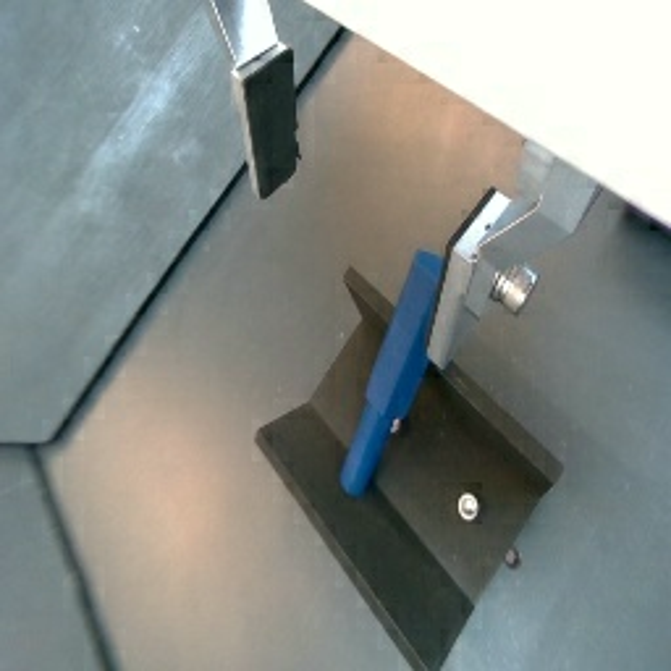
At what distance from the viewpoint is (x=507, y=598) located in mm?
194

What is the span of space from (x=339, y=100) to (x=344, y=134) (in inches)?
1.04

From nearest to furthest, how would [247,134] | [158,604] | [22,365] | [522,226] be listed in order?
1. [522,226]
2. [247,134]
3. [158,604]
4. [22,365]

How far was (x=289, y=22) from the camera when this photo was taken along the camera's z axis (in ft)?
1.042

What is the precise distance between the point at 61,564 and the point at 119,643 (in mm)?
62

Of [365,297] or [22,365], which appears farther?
[22,365]

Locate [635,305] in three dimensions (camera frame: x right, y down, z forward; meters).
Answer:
(0.159, -0.012, 0.210)

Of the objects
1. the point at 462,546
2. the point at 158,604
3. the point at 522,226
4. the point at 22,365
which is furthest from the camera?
the point at 22,365

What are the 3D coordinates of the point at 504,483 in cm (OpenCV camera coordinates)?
(8.7, 5.5, 20.2)

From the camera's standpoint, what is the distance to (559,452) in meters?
0.204

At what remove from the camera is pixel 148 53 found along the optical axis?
0.298m

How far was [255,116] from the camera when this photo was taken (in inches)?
5.68

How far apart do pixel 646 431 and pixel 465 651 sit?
0.117 meters

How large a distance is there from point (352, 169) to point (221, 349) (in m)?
0.135

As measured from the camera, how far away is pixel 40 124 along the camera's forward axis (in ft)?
0.945

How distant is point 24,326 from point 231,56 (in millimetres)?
259

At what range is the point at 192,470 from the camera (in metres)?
0.271

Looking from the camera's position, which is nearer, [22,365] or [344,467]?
[344,467]

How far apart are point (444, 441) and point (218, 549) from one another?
14.4 centimetres

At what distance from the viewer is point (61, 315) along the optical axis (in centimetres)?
30.3

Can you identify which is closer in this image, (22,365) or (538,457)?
(538,457)

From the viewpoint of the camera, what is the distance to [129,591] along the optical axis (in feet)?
0.860

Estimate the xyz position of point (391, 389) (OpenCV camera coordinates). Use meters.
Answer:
(0.028, 0.018, 0.179)
